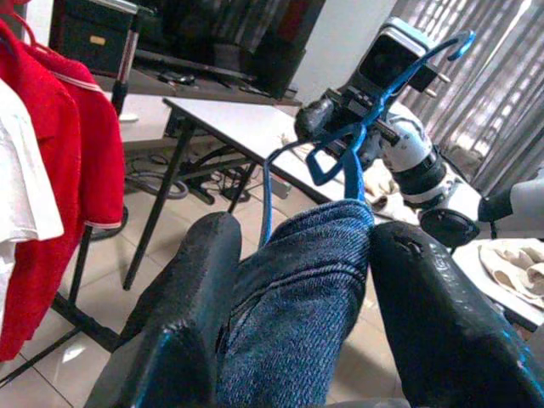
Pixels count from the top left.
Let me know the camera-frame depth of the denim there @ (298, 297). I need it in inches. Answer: 3.5 in or so.
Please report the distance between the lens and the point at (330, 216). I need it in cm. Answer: The camera is 10.5 cm from the point at (330, 216).
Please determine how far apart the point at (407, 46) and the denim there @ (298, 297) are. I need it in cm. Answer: Approximately 24.7 cm.
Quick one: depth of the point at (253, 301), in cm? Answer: I'd say 9.4 cm.
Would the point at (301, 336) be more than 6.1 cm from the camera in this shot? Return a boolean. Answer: true
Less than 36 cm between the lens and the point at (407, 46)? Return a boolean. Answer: true
